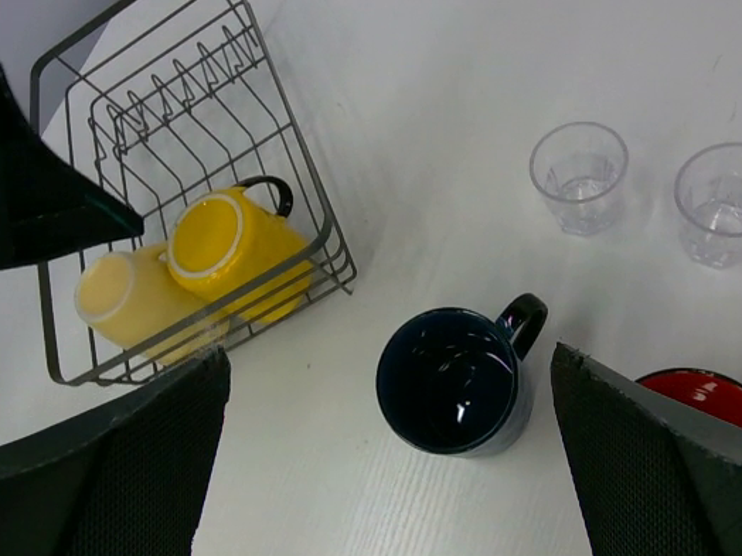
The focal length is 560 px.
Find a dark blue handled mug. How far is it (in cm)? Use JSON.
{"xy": [456, 396], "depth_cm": 40.8}
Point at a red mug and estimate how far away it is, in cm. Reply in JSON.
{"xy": [714, 394], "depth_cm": 29.0}
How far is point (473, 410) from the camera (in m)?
0.400
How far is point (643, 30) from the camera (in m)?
0.468
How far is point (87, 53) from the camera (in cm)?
82.6
